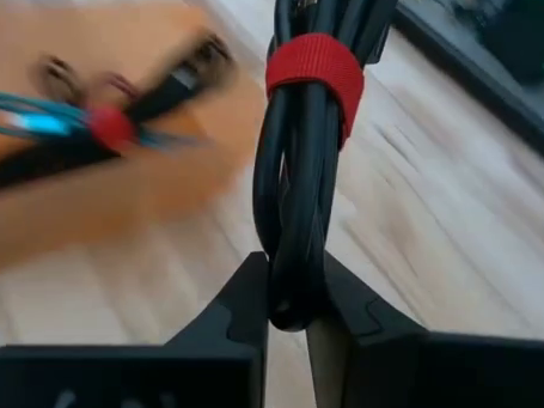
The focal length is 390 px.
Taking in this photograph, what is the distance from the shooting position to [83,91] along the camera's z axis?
263 millimetres

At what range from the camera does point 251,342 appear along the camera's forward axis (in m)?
0.060

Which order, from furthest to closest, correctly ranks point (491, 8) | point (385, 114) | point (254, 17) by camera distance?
1. point (491, 8)
2. point (254, 17)
3. point (385, 114)

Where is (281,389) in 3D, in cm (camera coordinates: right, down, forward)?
(0.4, 9.5, 20.2)

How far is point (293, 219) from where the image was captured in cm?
8.6

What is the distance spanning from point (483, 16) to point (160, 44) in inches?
123.00

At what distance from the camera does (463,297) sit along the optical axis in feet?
0.889

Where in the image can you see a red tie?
[313,67]

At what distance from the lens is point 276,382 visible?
20.3 cm

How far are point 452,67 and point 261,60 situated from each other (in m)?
0.217

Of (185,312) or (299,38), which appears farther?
(185,312)

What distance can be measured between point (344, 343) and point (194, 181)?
175mm

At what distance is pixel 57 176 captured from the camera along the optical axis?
0.192 m

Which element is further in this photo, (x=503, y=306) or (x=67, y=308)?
(x=503, y=306)

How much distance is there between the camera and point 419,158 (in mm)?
342

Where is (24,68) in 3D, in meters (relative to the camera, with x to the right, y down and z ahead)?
(-0.156, -0.085, 0.233)

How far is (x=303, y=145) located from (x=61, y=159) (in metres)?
0.154

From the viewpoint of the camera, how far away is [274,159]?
92mm
